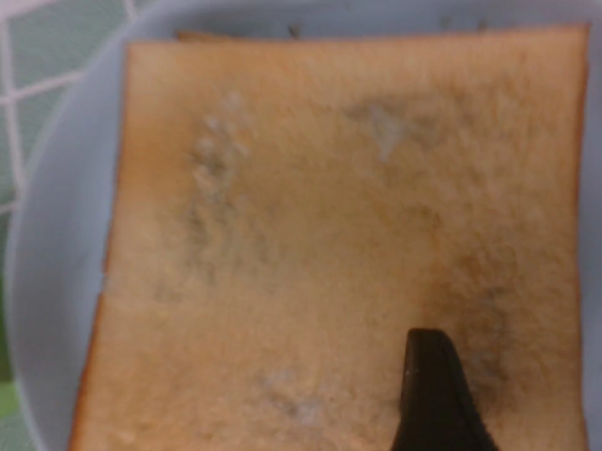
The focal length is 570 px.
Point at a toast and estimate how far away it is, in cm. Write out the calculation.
Position in the image: (344, 213)
Endpoints: (109, 238), (576, 238)
Apparent span = 576 − 109 = 467 px
Real span ≈ 11.3 cm
Depth = focal length × real span / apparent span = 570 × 11.3 / 467 = 13.8 cm
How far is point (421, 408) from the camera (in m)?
0.089
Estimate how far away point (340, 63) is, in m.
0.144
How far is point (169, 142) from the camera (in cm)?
14.5
